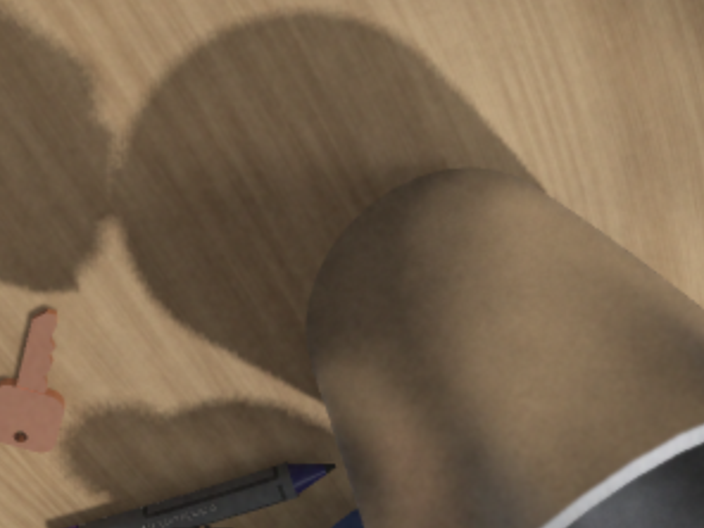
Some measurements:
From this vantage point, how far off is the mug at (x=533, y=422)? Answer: About 3.4 in
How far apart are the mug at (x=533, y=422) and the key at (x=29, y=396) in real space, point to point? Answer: About 5.1 in
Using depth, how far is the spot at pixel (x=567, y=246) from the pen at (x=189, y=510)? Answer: About 4.9 in
